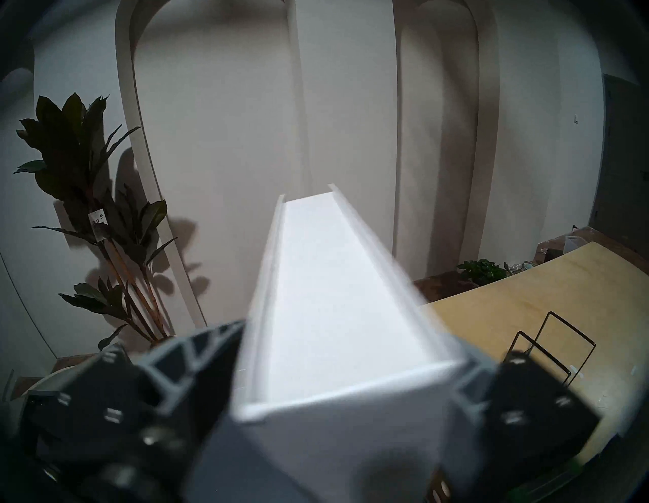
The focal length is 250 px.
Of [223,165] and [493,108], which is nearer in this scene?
[223,165]

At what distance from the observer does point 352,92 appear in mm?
1133

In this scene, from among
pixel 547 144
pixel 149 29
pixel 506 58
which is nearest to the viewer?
pixel 149 29

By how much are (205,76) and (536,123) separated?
86.97 inches

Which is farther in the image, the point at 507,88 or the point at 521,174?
the point at 521,174

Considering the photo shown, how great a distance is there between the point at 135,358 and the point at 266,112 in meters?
1.704

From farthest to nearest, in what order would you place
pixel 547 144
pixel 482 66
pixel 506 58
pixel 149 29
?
pixel 547 144
pixel 482 66
pixel 506 58
pixel 149 29

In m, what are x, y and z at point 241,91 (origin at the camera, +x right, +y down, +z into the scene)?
(-0.391, -0.799, 1.158)

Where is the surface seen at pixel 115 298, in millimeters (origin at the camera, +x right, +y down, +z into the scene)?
(-855, 201, 920)

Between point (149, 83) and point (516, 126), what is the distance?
2233 mm

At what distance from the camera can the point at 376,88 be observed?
1154 mm

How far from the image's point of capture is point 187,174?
1.255 meters

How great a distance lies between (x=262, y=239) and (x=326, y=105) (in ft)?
2.744

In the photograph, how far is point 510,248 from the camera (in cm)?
192.7

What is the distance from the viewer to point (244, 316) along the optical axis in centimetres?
172.9

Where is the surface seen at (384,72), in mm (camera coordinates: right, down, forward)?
(325, -886, 1128)

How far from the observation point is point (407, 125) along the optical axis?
4.839ft

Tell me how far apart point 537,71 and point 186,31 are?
2.260m

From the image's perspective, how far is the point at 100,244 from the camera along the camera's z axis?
0.963m

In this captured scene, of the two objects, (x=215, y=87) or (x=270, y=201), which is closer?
(x=215, y=87)

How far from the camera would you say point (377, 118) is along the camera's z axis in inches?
47.98

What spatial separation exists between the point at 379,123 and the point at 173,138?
1062 millimetres

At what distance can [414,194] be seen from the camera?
1688 mm
